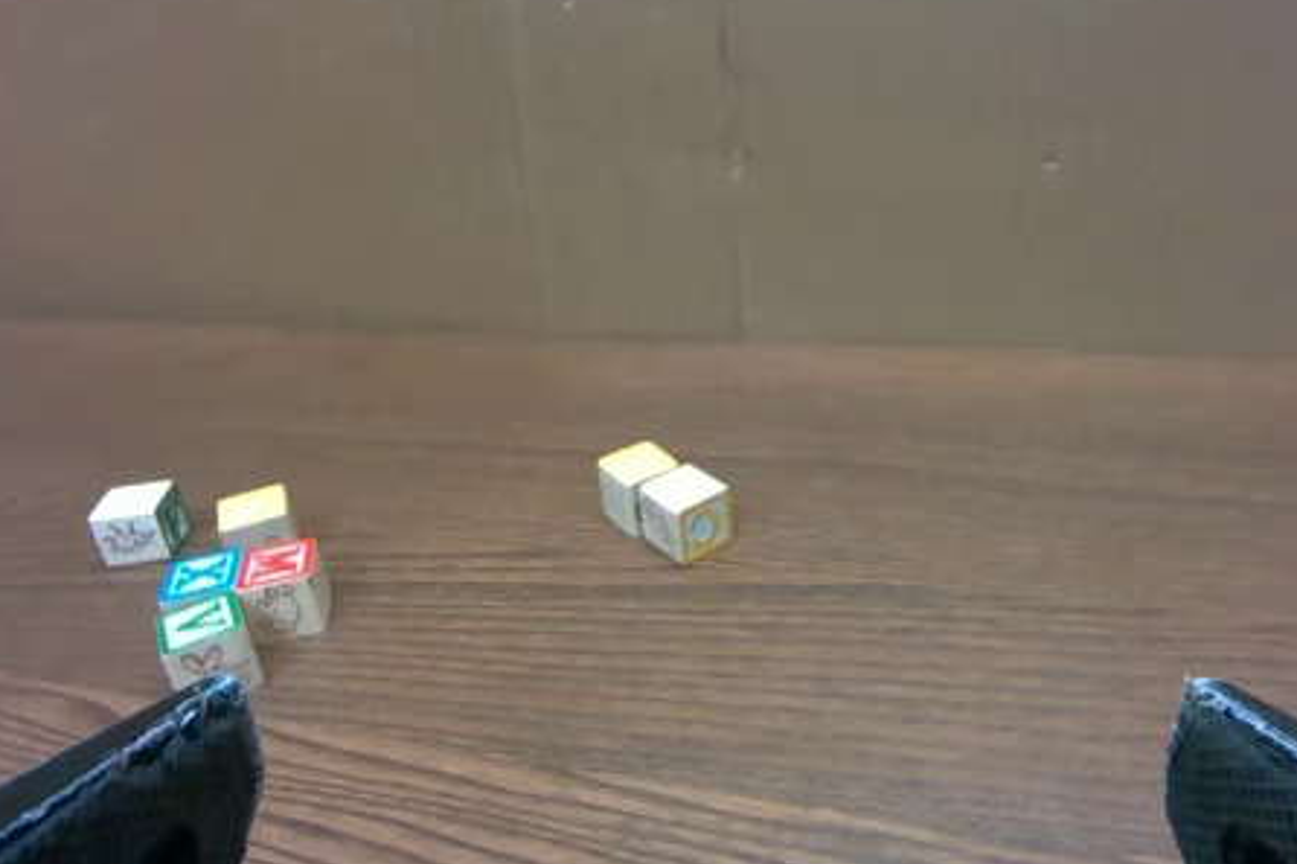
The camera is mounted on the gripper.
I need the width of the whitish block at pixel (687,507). 0.041 metres.
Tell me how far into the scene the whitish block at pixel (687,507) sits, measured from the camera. 0.417 metres.
